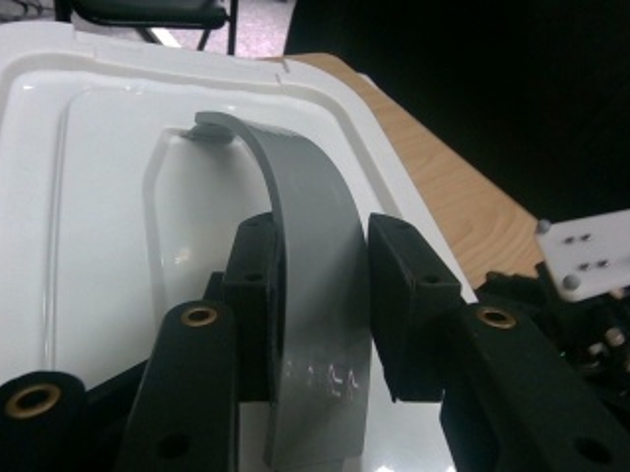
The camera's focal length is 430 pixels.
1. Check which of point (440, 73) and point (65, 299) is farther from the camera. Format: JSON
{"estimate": "point (440, 73)"}
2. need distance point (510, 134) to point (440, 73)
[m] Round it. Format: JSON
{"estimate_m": 0.27}
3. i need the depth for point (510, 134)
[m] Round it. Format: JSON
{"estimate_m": 1.18}
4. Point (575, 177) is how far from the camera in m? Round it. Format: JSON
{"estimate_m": 1.10}
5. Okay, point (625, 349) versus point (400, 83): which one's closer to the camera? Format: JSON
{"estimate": "point (625, 349)"}
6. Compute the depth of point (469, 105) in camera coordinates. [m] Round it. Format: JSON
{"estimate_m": 1.23}
